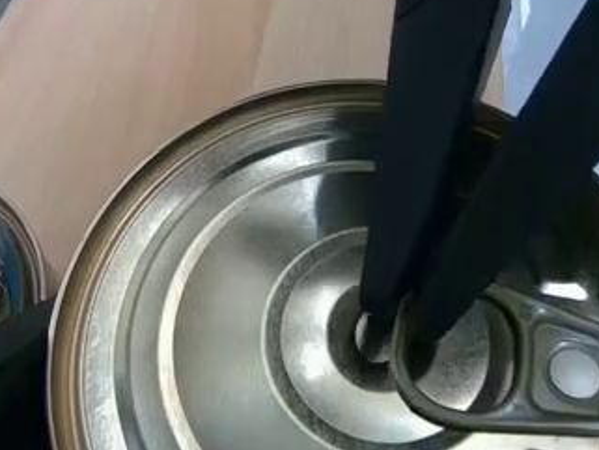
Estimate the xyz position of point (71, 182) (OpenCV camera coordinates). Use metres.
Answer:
(-0.077, -0.015, 0.202)

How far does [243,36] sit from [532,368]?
189mm

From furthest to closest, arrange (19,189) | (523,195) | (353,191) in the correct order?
(19,189) > (353,191) > (523,195)

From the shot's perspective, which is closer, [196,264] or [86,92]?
[196,264]

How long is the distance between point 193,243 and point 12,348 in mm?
26

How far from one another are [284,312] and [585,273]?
0.137 ft

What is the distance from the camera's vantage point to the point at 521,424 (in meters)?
0.073

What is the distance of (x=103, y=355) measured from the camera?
0.258ft

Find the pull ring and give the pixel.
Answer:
(538,366)

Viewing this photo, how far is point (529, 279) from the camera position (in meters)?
0.084

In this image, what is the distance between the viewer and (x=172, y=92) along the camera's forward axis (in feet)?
0.723

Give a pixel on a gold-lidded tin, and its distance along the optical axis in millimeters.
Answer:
(348, 340), 81 millimeters

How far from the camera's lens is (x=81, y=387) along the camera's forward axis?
0.251ft

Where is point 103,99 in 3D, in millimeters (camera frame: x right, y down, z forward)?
(-72, -46, 220)

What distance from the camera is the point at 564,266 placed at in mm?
84

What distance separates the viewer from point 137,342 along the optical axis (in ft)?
0.262

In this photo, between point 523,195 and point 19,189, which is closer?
point 523,195

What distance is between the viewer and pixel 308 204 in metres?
0.089

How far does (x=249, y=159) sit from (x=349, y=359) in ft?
0.107
